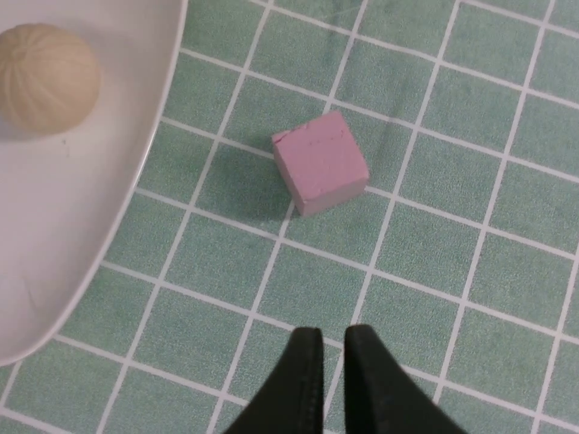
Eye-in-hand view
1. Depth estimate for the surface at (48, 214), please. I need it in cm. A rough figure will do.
28 centimetres
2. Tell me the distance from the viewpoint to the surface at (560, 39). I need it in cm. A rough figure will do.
31 centimetres
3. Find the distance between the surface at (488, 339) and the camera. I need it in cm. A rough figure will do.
27 centimetres
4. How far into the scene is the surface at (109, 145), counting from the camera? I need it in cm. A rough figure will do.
29 centimetres
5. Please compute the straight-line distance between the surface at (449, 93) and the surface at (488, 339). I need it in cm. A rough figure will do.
13 centimetres
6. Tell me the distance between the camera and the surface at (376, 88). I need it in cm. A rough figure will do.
30 centimetres
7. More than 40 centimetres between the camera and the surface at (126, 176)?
no
